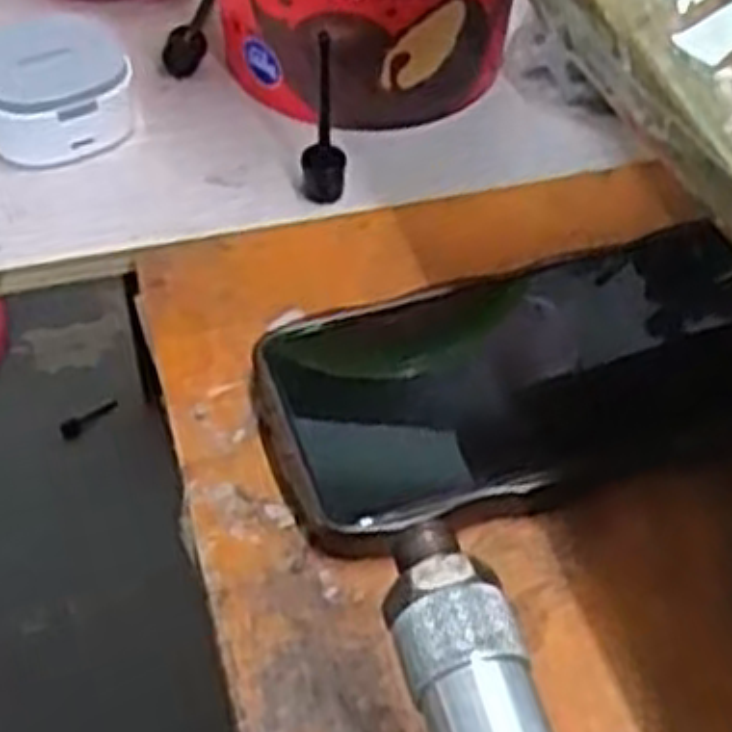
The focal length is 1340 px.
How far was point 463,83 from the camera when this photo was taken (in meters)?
0.474

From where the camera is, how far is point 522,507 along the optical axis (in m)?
0.361

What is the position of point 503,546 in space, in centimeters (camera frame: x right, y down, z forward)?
(3.6, 4.7, 35.4)

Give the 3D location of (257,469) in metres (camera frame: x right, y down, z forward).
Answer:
(-0.030, 0.028, 0.376)

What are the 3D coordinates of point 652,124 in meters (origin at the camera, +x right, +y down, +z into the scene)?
(0.062, -0.052, 0.286)

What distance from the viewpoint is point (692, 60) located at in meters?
0.280

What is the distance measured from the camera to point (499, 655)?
254 millimetres

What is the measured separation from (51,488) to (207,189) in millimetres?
865

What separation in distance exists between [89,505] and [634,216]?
3.022ft

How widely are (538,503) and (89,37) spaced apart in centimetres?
23.8

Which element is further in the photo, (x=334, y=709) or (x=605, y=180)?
(x=605, y=180)

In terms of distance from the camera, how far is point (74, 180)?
0.471 metres

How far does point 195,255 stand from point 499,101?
141 millimetres

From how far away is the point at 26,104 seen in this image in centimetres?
45.0

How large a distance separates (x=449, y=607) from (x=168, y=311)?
186 mm

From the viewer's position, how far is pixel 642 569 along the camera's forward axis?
13.90 inches

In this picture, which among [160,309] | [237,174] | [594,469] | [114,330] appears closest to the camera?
[594,469]

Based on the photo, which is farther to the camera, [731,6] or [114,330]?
[114,330]

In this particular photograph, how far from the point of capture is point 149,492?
1.271m

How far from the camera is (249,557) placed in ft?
1.168

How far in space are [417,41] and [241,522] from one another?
185 millimetres

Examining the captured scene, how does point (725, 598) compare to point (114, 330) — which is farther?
point (114, 330)

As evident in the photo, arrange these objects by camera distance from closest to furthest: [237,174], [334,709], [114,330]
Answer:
[334,709]
[237,174]
[114,330]
